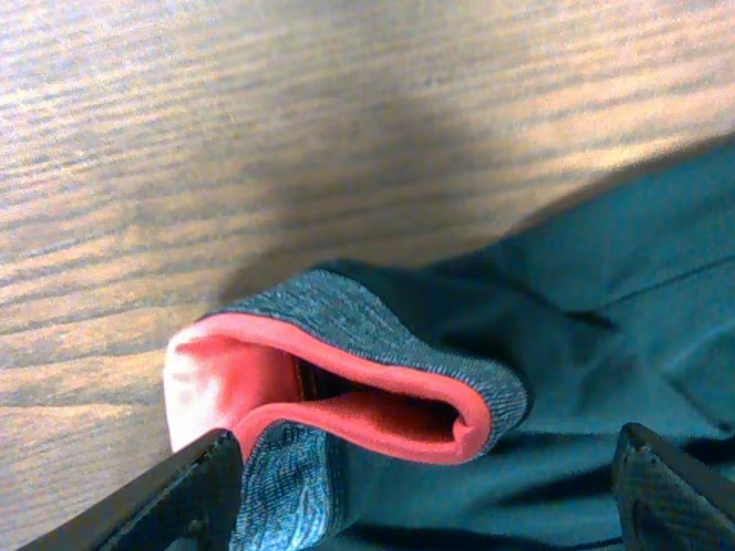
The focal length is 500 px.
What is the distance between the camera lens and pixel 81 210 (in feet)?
0.69

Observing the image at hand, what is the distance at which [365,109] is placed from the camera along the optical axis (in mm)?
202

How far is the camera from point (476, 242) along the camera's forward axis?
189 millimetres

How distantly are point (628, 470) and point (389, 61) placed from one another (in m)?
0.18

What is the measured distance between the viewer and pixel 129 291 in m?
0.20

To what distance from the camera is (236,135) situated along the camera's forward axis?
20.7cm

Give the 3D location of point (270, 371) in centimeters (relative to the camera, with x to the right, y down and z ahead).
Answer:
(-3.0, 3.0, 15.7)

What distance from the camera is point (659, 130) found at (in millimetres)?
187

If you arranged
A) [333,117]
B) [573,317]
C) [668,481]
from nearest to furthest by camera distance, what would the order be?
[668,481]
[573,317]
[333,117]

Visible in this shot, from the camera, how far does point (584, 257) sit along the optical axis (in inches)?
7.22

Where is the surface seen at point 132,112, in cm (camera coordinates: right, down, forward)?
(-9.6, -6.7, 21.4)

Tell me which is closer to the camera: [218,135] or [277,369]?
[277,369]

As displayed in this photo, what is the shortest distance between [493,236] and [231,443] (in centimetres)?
13.0

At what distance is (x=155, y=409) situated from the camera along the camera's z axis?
0.640 ft

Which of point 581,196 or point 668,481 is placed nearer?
point 668,481

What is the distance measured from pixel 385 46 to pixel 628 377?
16.2cm
